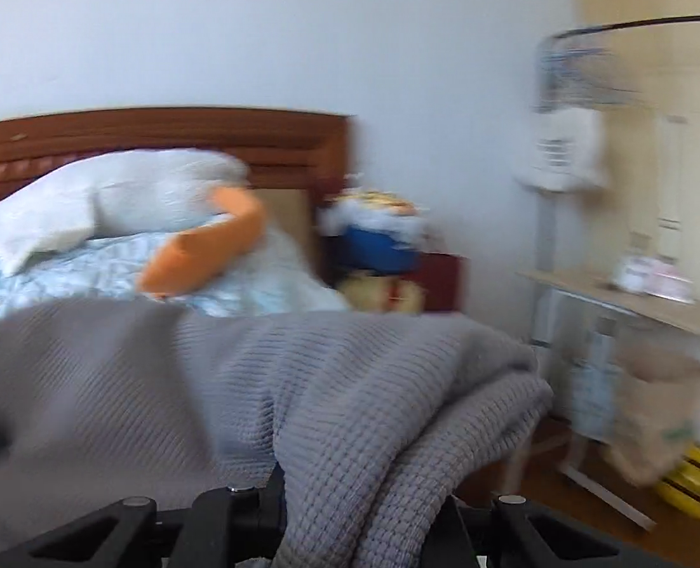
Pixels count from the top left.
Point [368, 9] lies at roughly 110.4 centimeters from the camera.
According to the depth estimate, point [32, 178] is 74.6 centimeters from the camera.
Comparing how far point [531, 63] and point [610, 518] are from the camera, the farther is point [531, 63].
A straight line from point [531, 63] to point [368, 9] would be 64.6 centimeters long.
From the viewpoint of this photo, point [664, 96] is 131.3 centimeters away.
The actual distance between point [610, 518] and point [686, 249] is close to 91.2 centimeters.
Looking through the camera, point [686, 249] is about 130.5 centimeters away.
